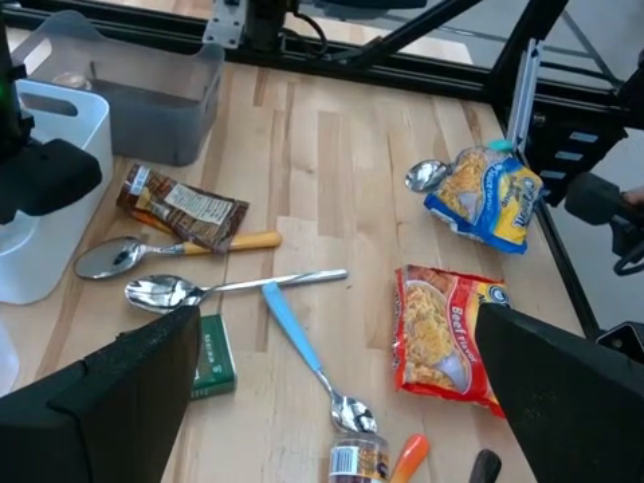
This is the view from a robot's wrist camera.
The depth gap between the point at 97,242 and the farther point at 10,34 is 16.4 cm.
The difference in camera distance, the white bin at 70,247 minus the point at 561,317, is -8.1 cm.
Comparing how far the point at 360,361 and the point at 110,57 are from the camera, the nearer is the point at 360,361.
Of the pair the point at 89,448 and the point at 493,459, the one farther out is the point at 493,459.
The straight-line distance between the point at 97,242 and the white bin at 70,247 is 2.8 cm.
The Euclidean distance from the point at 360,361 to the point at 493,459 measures 12.8 cm.
